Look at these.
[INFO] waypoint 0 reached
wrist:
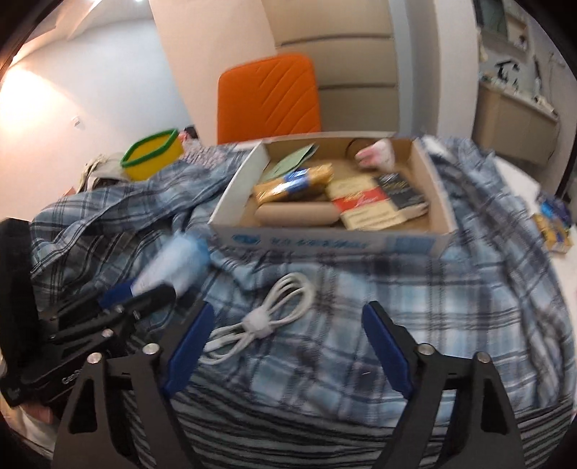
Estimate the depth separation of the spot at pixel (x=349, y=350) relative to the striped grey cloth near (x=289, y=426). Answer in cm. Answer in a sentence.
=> Behind the striped grey cloth near (x=289, y=426), at a greater camera distance, sits the spot at pixel (x=349, y=350), by 4.3 centimeters.
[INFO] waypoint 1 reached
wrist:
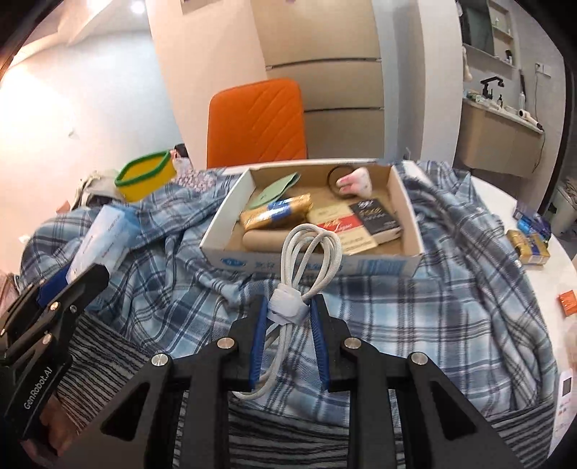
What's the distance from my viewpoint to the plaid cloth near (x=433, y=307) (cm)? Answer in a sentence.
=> The plaid cloth near (x=433, y=307) has a depth from the camera of 17.5 centimeters.
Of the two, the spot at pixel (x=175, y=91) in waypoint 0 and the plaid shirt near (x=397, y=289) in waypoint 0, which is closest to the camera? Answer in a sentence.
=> The nearer to the camera, of the spot at pixel (x=175, y=91) in waypoint 0 and the plaid shirt near (x=397, y=289) in waypoint 0, is the plaid shirt near (x=397, y=289) in waypoint 0.
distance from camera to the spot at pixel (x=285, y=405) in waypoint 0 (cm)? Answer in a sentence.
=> Along the camera's viewing axis, the spot at pixel (x=285, y=405) in waypoint 0 is 13.2 centimeters out.
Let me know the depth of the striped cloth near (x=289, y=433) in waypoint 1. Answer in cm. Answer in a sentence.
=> Looking through the camera, the striped cloth near (x=289, y=433) in waypoint 1 is about 11.7 centimeters away.
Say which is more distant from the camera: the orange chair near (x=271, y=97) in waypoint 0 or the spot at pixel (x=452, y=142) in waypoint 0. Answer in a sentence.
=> Of the orange chair near (x=271, y=97) in waypoint 0 and the spot at pixel (x=452, y=142) in waypoint 0, the camera is farther from the orange chair near (x=271, y=97) in waypoint 0.
